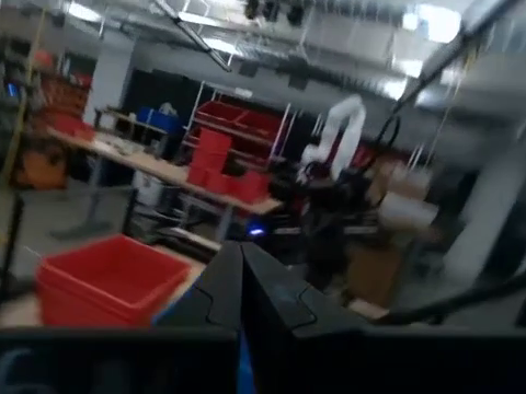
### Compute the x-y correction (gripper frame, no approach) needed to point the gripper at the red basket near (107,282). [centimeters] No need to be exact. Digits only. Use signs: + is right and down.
-14, 20

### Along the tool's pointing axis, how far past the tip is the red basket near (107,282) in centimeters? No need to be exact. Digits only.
29

